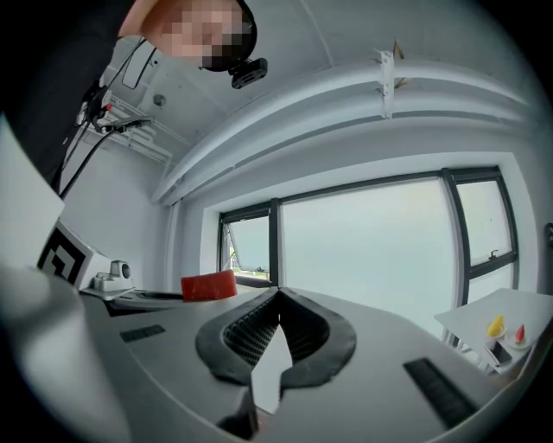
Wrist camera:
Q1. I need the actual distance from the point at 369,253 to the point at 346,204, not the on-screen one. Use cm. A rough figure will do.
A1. Around 46 cm

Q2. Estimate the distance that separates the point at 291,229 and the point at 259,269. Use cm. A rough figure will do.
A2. Around 75 cm

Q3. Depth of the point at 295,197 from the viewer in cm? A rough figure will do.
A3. Around 126 cm

